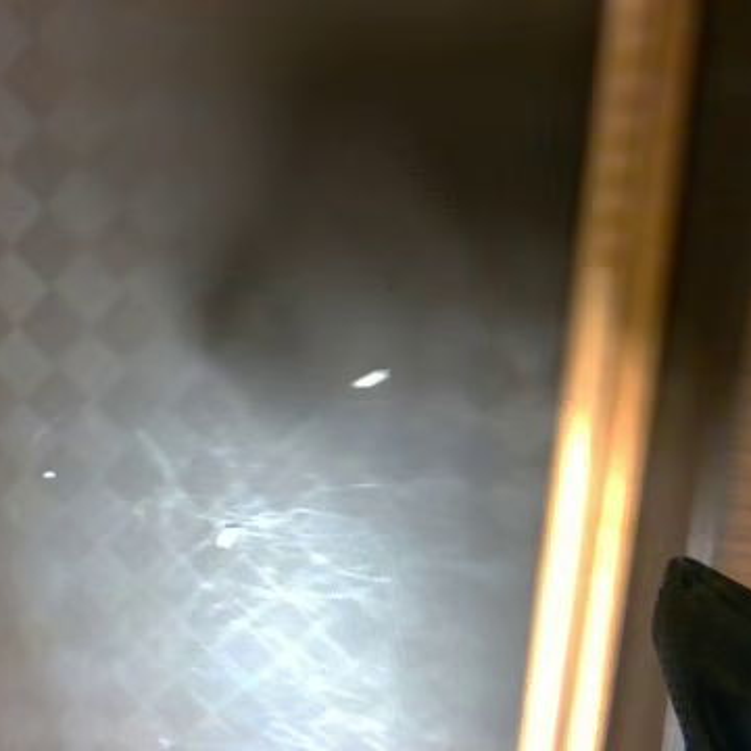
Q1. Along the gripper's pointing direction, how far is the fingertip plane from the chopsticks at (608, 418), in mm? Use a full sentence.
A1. Moving straight along its axis, the tool tip reaches the level of the chopsticks at (608, 418) after 51 mm.

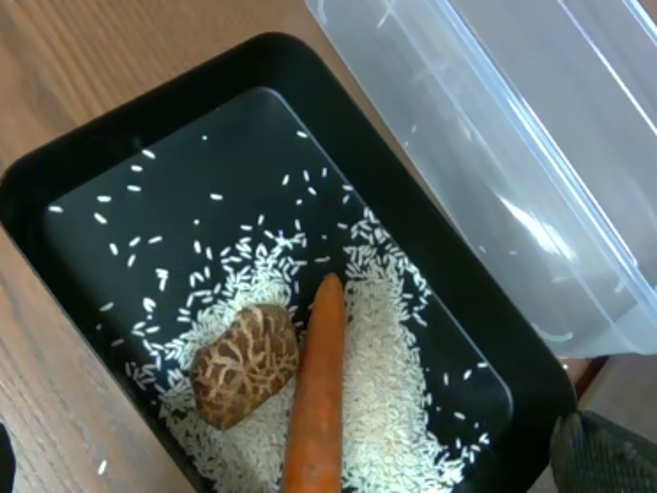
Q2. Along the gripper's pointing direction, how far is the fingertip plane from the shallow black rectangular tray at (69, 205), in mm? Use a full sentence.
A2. Moving straight along its axis, the tool tip reaches the level of the shallow black rectangular tray at (69, 205) after 202 mm.

